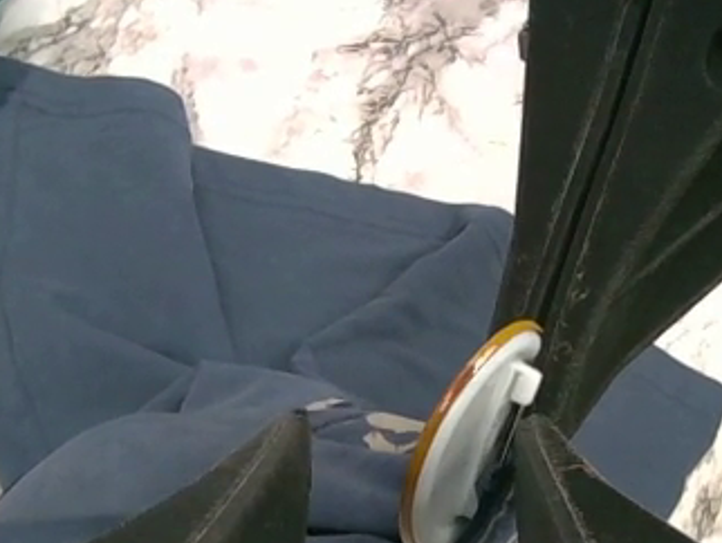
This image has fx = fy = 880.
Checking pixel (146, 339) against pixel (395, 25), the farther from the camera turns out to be pixel (395, 25).
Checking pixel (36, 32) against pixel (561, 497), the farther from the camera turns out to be pixel (36, 32).
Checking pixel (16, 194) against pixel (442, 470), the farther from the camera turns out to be pixel (16, 194).
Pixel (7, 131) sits 42.9 centimeters from the camera.
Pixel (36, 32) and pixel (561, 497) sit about 43.3 centimeters from each other.
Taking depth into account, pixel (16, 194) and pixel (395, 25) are 24.2 centimeters apart.
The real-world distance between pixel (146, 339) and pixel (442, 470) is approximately 28.4 centimeters.
